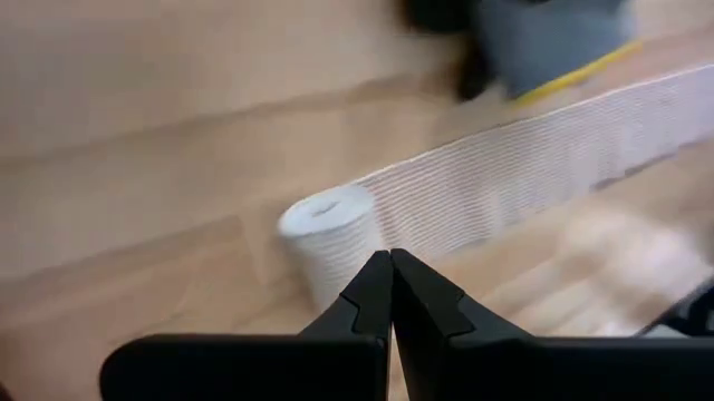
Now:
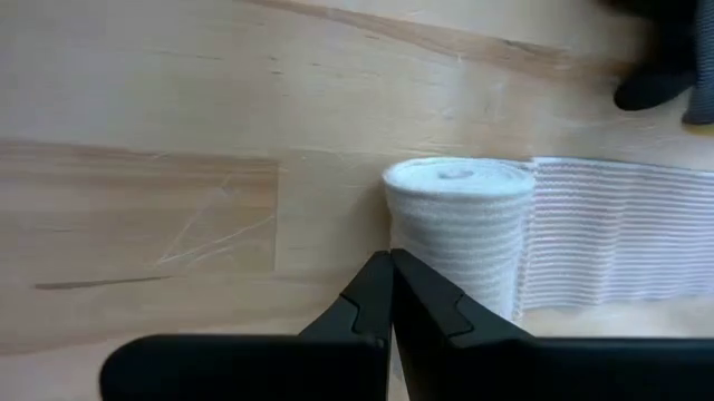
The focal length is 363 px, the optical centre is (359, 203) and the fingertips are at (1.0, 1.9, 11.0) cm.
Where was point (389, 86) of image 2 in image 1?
[288, 146]
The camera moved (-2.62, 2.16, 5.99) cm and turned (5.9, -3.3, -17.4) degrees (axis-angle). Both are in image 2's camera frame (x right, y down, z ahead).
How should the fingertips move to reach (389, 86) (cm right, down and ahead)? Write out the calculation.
Match in image 1: (288, 146)
Lens distortion: small
Without the rotation = (288, 146) rotated by (-5.9, 3.3, 17.4) degrees = (324, 169)
Shift in y = 169 - 86 = 83 px
Pixels from centre = 169 - 203 = -34 px
Depth = (focal length × move down - pixels from centre × move ahead) / shift = (363 × 2.16 - (-34) × 5.99) / 83 = (784.08 - (-203.66)) / 83 = 987.74 / 83 = 11.9 cm
Right of the camera = (x - centre x) × depth / focal length = (389 - 359) × 11.9 / 363 = 1.0 cm
Down from the camera = (y - centre y) × depth / focal length = (86 - 203) × 11.9 / 363 = -3.8 cm
Offset = (right, down, depth) - fingertips = (1.0, -3.8, 11.9) - (1.0, 1.9, 11.0) = (0.0, -5.7, 0.9) cm
Between the fingers? no
